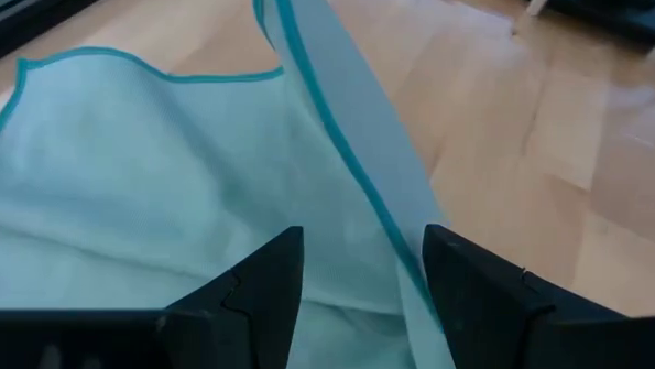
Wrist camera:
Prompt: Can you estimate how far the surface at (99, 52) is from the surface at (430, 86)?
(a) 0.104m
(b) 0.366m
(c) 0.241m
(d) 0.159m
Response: c

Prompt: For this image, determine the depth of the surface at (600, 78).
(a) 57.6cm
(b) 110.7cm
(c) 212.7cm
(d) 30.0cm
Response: d

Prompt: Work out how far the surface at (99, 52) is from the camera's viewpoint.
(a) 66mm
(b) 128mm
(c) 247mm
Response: c

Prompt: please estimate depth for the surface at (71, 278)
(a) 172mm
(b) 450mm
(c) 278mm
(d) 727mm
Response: a

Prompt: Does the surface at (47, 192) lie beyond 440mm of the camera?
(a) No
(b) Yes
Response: a

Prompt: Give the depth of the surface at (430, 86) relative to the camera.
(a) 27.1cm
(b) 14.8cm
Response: a

